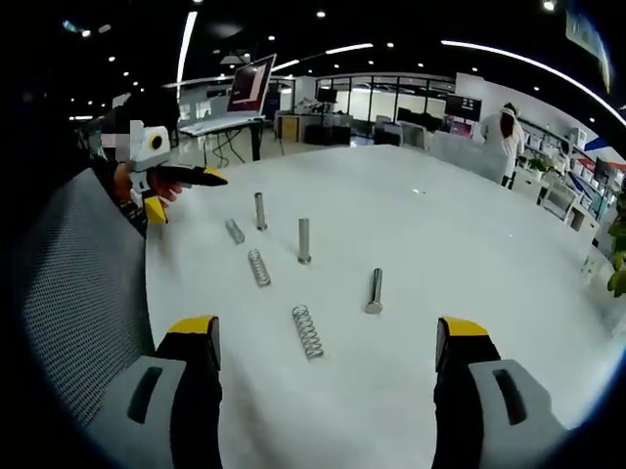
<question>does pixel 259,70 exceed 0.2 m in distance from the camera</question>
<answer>Yes.</answer>
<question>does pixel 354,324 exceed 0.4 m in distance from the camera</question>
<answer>No.</answer>
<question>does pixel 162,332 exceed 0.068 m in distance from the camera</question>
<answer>Yes.</answer>
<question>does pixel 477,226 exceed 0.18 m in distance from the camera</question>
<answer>Yes.</answer>
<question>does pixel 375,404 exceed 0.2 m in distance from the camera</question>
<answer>No.</answer>
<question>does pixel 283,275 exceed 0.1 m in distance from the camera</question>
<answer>Yes.</answer>
